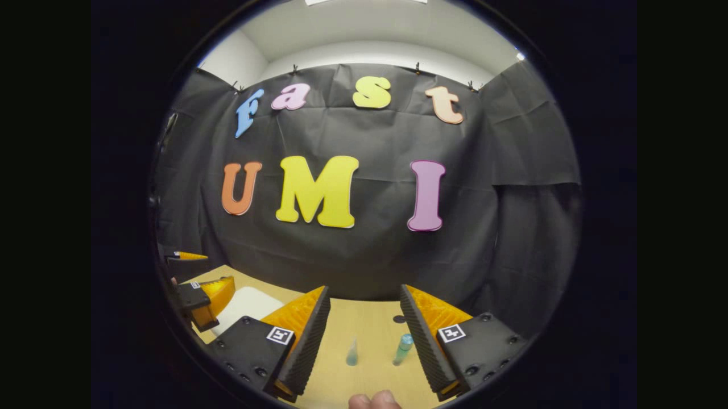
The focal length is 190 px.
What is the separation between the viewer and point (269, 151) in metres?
0.835

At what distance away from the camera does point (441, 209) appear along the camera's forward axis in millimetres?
757

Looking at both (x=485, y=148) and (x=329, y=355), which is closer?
(x=329, y=355)

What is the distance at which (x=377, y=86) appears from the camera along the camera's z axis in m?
0.768

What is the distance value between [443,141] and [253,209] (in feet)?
3.331

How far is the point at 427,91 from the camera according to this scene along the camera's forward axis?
0.747m

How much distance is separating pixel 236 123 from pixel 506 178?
163.3cm

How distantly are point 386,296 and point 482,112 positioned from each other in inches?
51.38

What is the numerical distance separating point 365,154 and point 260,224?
634 millimetres

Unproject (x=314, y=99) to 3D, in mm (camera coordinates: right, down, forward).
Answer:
(-248, -761, 797)

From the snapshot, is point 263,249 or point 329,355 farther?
point 263,249

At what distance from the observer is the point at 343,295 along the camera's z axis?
0.818m

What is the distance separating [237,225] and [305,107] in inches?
32.50

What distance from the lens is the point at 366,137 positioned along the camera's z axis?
0.780 m

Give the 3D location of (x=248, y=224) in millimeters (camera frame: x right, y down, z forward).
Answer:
(-580, 12, 858)

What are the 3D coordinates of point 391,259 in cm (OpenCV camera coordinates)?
(13.5, 18.3, 77.7)

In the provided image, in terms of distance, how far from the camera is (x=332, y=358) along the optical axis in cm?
39.4

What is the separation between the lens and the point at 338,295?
820 millimetres

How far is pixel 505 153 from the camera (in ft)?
2.307

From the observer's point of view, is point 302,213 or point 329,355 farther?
point 302,213

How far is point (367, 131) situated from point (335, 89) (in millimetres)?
378
